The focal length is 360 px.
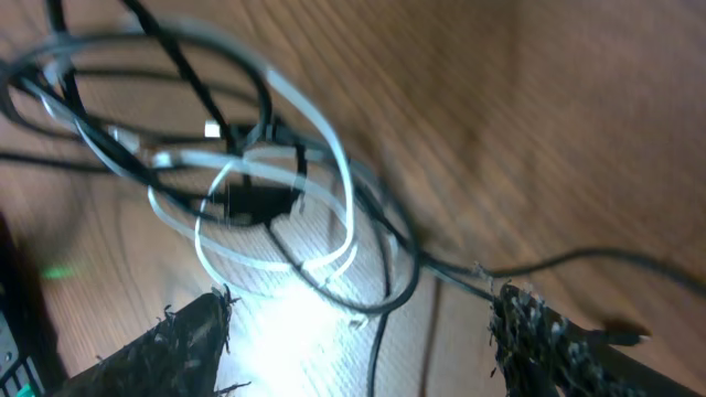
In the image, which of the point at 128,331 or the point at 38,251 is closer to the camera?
the point at 128,331

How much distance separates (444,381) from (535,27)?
256 mm

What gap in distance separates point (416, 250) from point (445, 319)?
0.168ft

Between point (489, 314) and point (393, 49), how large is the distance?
0.210m

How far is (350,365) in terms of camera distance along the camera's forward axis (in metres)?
0.269

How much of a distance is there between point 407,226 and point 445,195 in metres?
0.035

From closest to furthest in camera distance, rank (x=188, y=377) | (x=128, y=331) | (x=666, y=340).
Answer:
(x=188, y=377) → (x=666, y=340) → (x=128, y=331)

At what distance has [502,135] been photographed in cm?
25.0

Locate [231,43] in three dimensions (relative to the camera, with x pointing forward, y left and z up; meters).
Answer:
(0.339, 0.113, 0.146)

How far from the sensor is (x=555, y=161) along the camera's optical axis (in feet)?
0.779

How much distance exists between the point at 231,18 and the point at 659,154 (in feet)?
1.181

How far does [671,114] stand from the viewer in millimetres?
219

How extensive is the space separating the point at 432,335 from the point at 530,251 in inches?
3.46

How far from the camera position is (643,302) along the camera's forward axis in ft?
0.701

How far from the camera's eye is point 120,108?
0.380m

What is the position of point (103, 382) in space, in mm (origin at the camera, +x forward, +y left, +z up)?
(61, 42, -32)

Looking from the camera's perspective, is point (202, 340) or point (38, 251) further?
point (38, 251)

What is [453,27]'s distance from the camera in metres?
0.269

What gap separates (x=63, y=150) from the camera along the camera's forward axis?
1.326 feet

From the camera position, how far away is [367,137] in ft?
0.929

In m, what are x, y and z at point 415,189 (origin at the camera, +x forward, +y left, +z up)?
(0.266, -0.049, 0.006)

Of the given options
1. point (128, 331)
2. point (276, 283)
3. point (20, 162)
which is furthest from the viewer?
point (20, 162)

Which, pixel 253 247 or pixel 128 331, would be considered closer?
pixel 253 247
